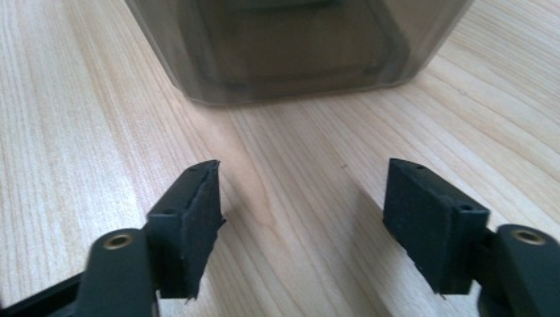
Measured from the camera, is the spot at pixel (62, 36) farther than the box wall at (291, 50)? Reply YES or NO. YES
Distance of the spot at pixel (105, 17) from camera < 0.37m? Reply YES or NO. YES
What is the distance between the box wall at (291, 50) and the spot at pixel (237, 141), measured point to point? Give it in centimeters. 4.3cm
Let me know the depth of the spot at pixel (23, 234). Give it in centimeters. 10.2cm
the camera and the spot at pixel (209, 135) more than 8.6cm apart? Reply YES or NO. YES
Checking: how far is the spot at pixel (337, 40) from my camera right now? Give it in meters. 0.112m
